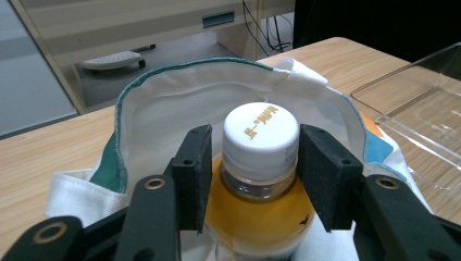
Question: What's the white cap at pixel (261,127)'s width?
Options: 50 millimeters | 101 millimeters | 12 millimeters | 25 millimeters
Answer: 25 millimeters

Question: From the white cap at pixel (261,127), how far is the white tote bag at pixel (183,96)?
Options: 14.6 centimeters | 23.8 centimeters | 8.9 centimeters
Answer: 8.9 centimeters

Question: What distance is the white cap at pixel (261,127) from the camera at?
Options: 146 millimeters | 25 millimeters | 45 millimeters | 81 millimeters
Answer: 81 millimeters

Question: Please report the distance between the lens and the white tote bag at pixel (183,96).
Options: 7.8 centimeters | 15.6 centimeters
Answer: 15.6 centimeters

